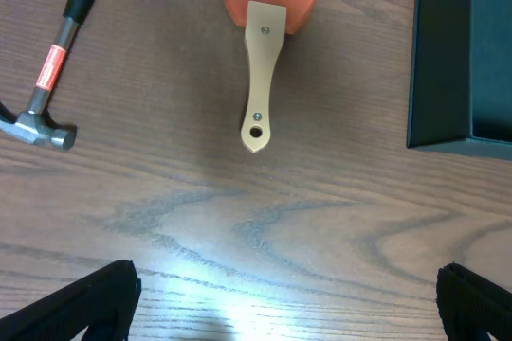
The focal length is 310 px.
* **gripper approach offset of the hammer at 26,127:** 14.9 cm.
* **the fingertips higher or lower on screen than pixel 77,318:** Higher.
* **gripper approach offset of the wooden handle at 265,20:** 22.3 cm.
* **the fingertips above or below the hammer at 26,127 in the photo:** Below.
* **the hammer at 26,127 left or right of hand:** Left.
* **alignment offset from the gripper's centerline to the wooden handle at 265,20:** 2.0 cm left and 7.3 cm up.
